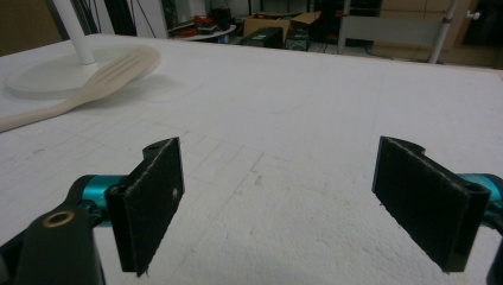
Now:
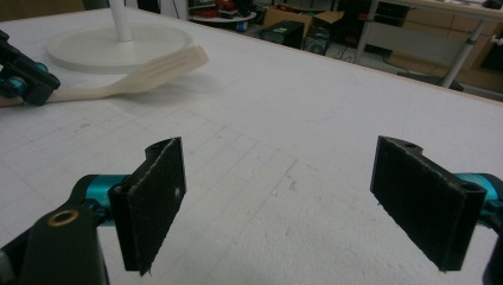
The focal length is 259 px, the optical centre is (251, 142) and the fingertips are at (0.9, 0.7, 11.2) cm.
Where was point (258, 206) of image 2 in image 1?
[219, 207]
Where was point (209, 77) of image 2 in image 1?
[174, 86]
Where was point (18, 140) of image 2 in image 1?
out of view
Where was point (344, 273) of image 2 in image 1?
[315, 267]
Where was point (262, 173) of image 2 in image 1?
[226, 173]
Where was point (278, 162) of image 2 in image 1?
[243, 158]
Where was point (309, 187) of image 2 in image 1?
[276, 179]
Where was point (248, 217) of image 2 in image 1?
[208, 221]
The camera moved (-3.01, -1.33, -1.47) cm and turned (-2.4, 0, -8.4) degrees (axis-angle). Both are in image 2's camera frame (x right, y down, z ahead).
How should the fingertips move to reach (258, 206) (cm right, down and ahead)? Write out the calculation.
Same point in image 1: (219, 207)
Lens distortion: small
Corrected for the turn = (219, 207) rotated by (2.4, 0, 8.4) degrees = (211, 190)
Disparity in x = 211 - 258 = -47 px
Pixels from centre = 211 - 251 = -40 px
Depth = (focal length × move right - pixels from centre × move ahead) / disparity = (259 × (-3.01) - (-40) × (-1.47)) / (-47) = (-779.59 - 58.8) / (-47) = -838.39 / (-47) = 17.8 cm
Right of the camera = (x - centre x) × depth / focal length = (258 - 251) × 17.8 / 259 = 0.5 cm
Down from the camera = (y - centre y) × depth / focal length = (206 - 142) × 17.8 / 259 = 4.4 cm
Offset = (right, down, depth) - fingertips = (0.5, 4.4, 17.8) - (0.9, 0.7, 11.2) = (-0.4, 3.7, 6.6) cm
Would the fingertips close on that exact spot? no
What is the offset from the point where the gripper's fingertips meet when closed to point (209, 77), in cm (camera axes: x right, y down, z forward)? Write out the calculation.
Same point in image 1: (174, 86)
Lens distortion: small
Corrected for the turn = (174, 86) rotated by (2.4, 0, 8.4) degrees = (183, 64)
Disparity in x = 183 - 209 = -26 px
Pixels from centre = 183 - 251 = -68 px
Depth = (focal length × move right - pixels from centre × move ahead) / disparity = (259 × (-3.01) - (-68) × (-1.47)) / (-26) = (-779.59 - 99.96) / (-26) = -879.55 / (-26) = 33.8 cm
Right of the camera = (x - centre x) × depth / focal length = (209 - 251) × 33.8 / 259 = -5.5 cm
Down from the camera = (y - centre y) × depth / focal length = (77 - 142) × 33.8 / 259 = -8.5 cm
Offset = (right, down, depth) - fingertips = (-5.5, -8.5, 33.8) - (0.9, 0.7, 11.2) = (-6.4, -9.2, 22.6) cm
Would the fingertips close on that exact spot? no
